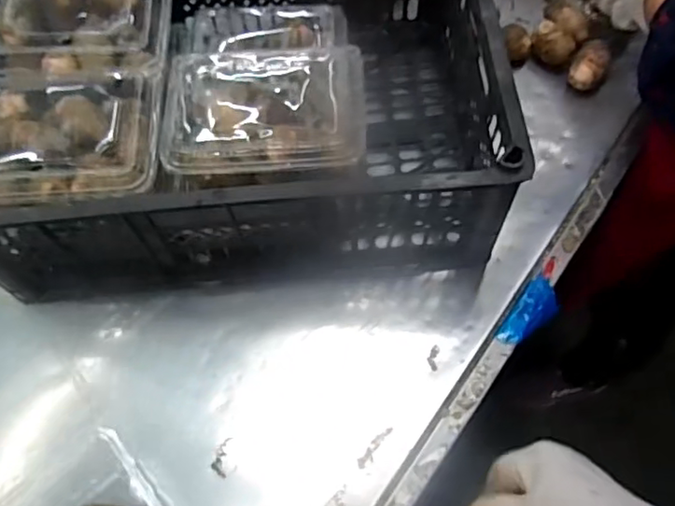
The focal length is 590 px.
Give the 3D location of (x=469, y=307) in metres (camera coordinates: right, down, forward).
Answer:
(0.131, 0.054, 0.587)

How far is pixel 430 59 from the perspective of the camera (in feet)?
2.287

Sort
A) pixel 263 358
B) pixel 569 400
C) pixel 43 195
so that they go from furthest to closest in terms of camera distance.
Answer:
1. pixel 569 400
2. pixel 263 358
3. pixel 43 195

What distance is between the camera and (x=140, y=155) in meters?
0.493

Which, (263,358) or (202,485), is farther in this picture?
(263,358)

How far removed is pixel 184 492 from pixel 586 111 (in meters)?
0.572

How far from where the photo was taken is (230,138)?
492 millimetres

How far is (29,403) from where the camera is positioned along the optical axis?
55.0 centimetres

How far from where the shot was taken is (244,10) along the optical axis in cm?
66.6

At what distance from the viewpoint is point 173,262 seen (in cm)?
56.4

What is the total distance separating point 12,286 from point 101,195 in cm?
15.9

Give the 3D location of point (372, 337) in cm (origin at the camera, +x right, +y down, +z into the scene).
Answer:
(3.4, 8.3, 57.9)

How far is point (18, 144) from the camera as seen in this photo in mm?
500

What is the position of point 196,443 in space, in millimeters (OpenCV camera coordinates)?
(-127, 172, 534)

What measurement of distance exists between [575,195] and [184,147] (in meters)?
0.391

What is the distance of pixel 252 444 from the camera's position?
21.10 inches

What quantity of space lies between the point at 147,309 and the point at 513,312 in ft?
1.178

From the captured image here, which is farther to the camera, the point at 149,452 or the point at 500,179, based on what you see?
the point at 149,452

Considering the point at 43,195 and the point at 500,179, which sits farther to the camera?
the point at 43,195

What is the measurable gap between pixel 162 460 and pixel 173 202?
0.235 metres

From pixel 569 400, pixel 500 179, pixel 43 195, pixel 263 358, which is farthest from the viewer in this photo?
pixel 569 400

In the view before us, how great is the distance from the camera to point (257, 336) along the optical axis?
58.3 centimetres

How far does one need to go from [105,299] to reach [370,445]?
0.996ft
